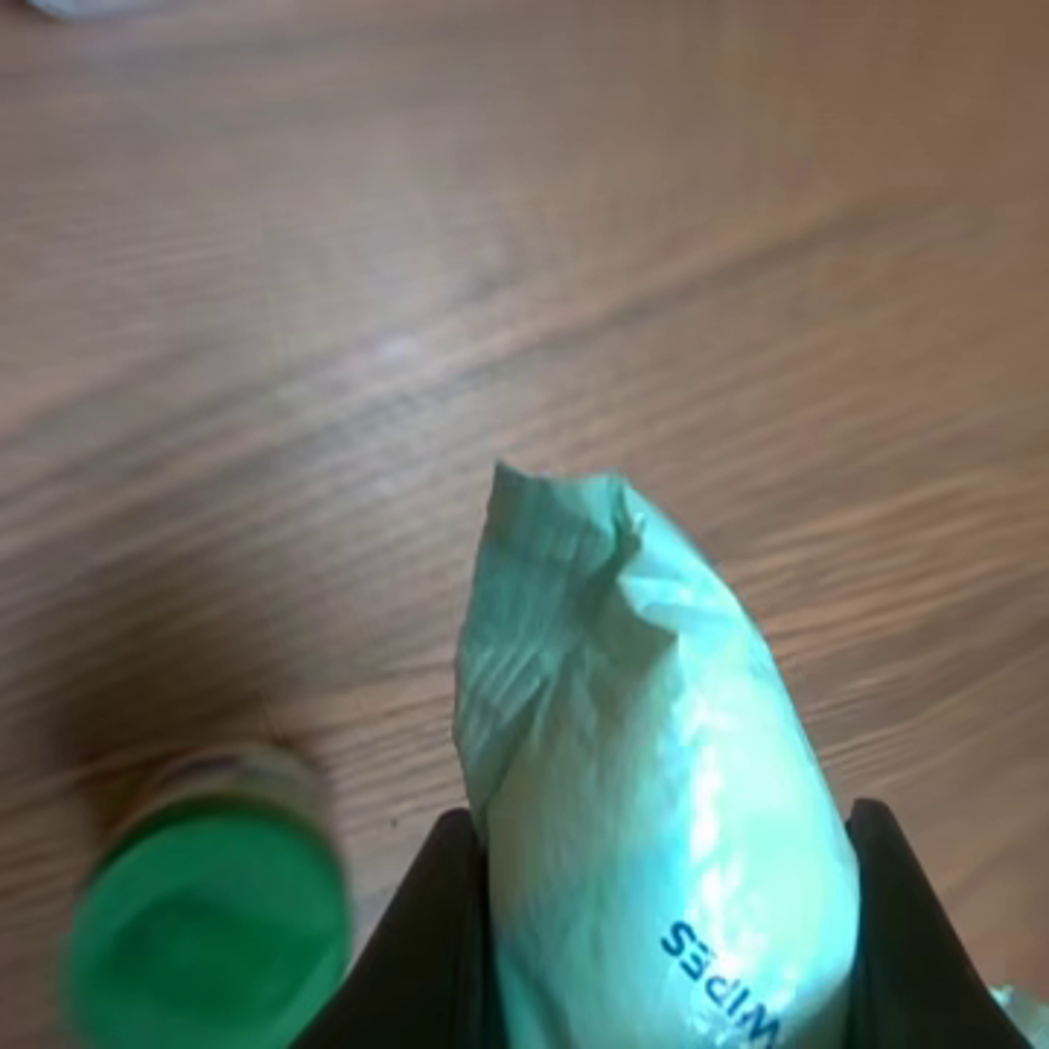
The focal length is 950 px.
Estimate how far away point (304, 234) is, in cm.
31.3
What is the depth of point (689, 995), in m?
0.071
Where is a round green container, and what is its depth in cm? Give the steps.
Pixel: (214, 928)
Edge pixels: (83, 897), (345, 897)
Size in pixels = 345 − 83 = 262 px
Physical size ≈ 5.9 cm
Distance from the camera = focal length × physical size / size in pixels = 950 × 5.9 / 262 = 21.4 cm
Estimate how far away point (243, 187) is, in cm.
30.6
